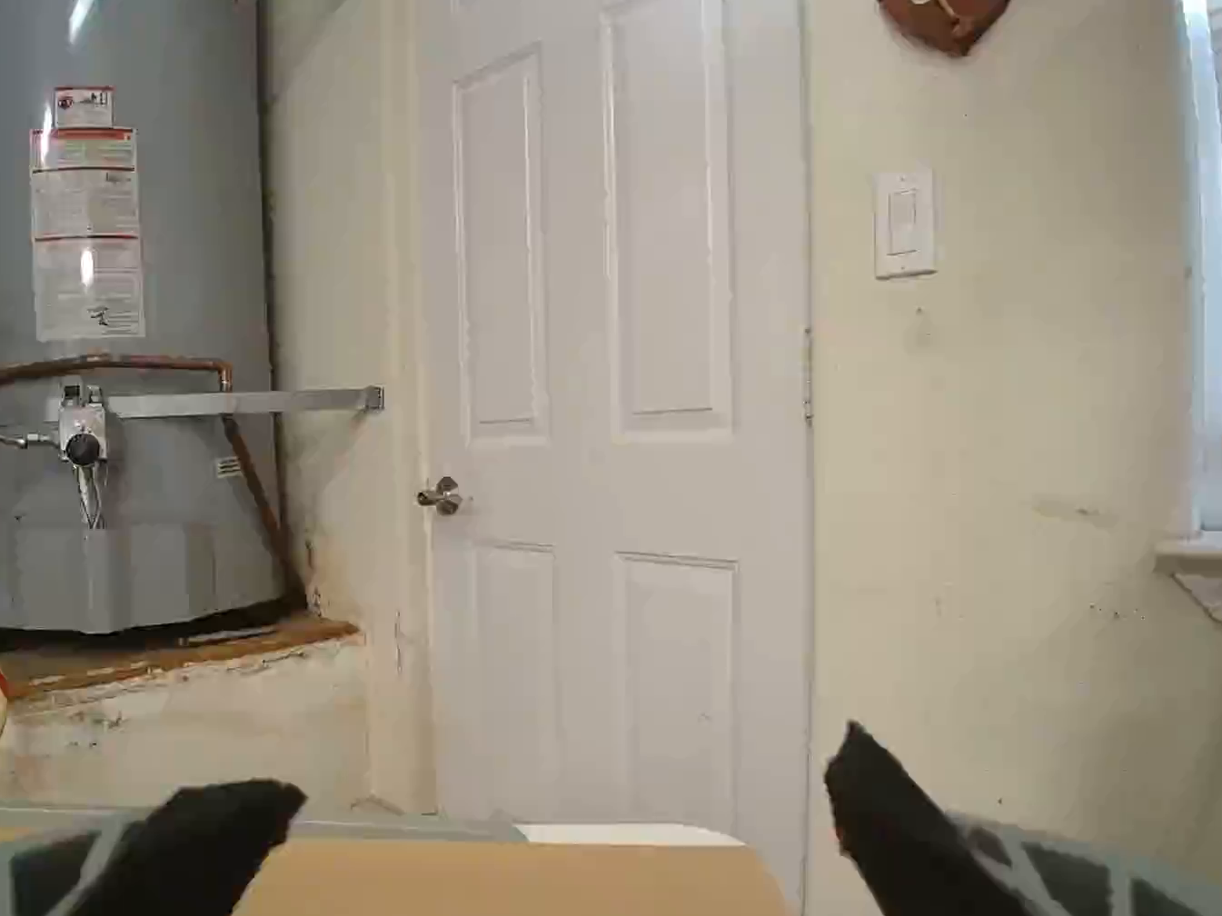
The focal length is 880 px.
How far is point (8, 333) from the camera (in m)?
1.490
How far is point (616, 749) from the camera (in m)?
1.389
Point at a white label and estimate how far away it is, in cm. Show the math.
Pixel: (86, 282)
Edges: (34, 290), (142, 287)
Size in the image = sqrt((142 - 34)**2 + (290 - 287)**2) = 108 px
Physical size ~ 19.1 cm
Distance from the camera = focal length * physical size / size in the image = 880 * 19.1 / 108 = 155.6 cm
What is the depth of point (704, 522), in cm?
121.7
